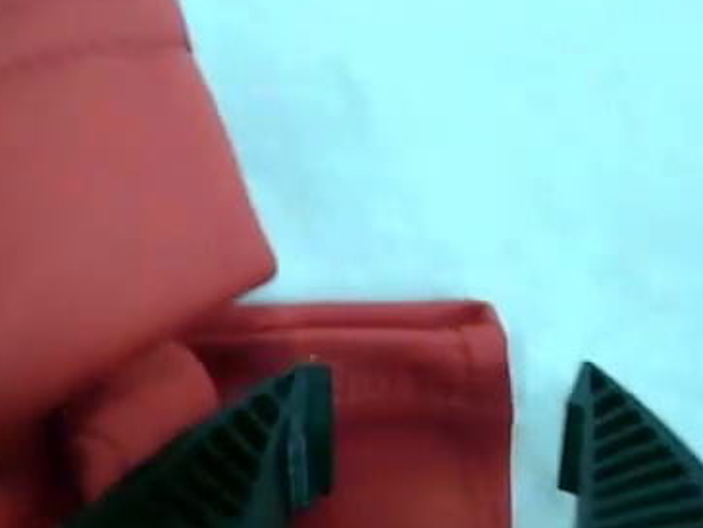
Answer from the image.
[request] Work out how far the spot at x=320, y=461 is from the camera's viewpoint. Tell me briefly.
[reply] 128 millimeters from the camera.
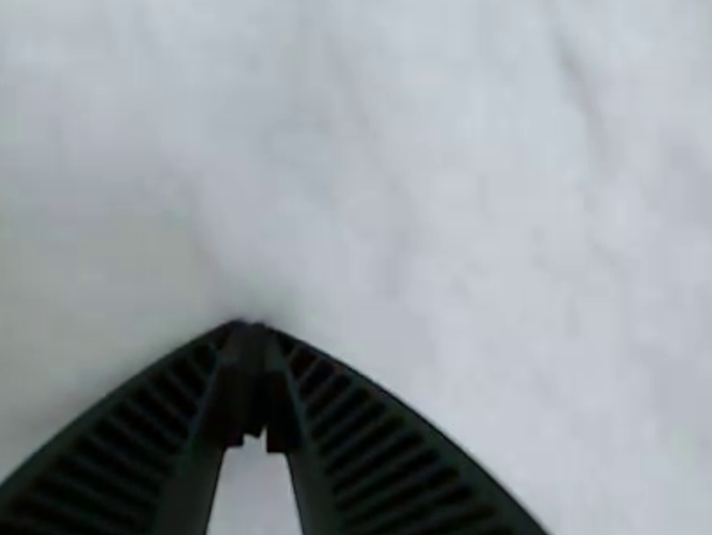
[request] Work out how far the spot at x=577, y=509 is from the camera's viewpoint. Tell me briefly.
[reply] 132 millimeters from the camera.
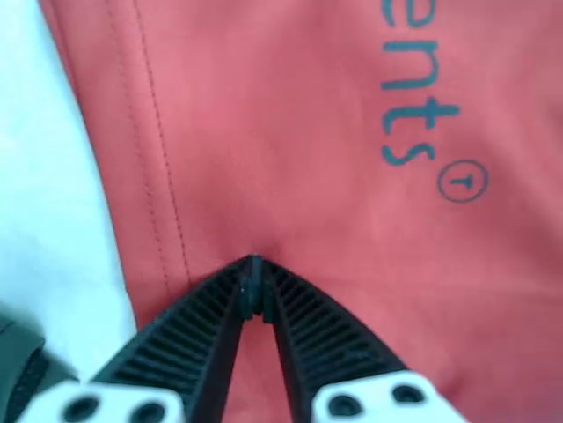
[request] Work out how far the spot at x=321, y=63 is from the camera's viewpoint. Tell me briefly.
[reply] 117 millimeters from the camera.
